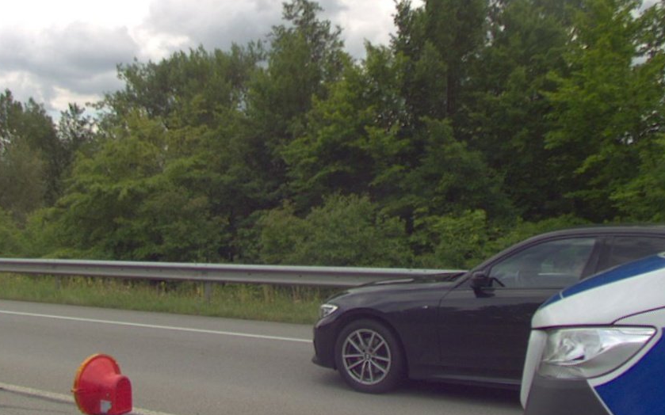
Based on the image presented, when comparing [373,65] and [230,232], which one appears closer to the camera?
[373,65]

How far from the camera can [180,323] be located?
11.7 m

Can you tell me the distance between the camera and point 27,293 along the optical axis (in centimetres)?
1529

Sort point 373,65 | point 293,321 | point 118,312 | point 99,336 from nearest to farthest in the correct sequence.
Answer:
point 99,336
point 293,321
point 118,312
point 373,65

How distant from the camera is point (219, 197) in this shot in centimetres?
2124

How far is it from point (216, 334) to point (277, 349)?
1351 millimetres

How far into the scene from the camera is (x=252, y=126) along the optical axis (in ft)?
72.8

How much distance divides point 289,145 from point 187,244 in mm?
4120

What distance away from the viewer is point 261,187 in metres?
21.0

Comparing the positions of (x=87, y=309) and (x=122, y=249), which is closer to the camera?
(x=87, y=309)

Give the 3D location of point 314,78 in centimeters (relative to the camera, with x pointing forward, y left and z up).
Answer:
(2110, 52, 332)

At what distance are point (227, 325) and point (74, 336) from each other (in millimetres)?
2254

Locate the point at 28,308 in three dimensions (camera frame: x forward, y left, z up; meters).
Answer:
(13.81, 5.51, -1.79)

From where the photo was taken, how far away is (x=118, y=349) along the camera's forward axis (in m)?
9.27

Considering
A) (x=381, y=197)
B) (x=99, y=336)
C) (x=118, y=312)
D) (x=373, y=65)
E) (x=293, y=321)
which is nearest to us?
(x=99, y=336)

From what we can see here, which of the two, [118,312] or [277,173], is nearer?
[118,312]

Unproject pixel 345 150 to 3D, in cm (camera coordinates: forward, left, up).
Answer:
(1948, -29, 134)

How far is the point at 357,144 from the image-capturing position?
1780 centimetres

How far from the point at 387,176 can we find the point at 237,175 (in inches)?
199

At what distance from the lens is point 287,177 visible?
22.3m

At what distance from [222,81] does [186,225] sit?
8060 mm

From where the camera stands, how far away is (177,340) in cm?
1001

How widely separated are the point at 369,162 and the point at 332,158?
3.66ft
